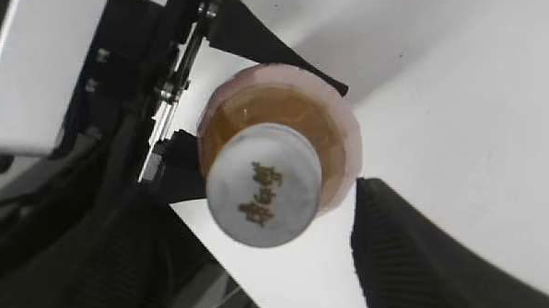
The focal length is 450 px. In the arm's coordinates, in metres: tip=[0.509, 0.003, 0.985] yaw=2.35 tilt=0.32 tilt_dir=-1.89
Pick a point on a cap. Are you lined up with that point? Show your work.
Cap: pixel (263, 186)
Where the gripper would land: (252, 213)
Gap right in the picture ≈ 0.004 m
Gap up in the picture ≈ 0.010 m
Picture right, in the arm's axes = (cos(yaw), sin(yaw)) = (cos(2.35), sin(2.35)) = (-0.703, 0.711)
Picture up, in the arm's axes = (-sin(yaw), cos(yaw)) = (-0.711, -0.703)
Move = gap right · picture right + gap up · picture up = 0.004 · (-0.703, 0.711) + 0.010 · (-0.711, -0.703) = (-0.010, -0.004) m
Goal = tip + move = (0.509, 0.003) + (-0.010, -0.004) = (0.499, -0.001) m
Length of the move = √((-0.010)² + (-0.004)²) = 0.011 m
Lined up (within 0.02 m)? 0.011 < 0.02, so yes
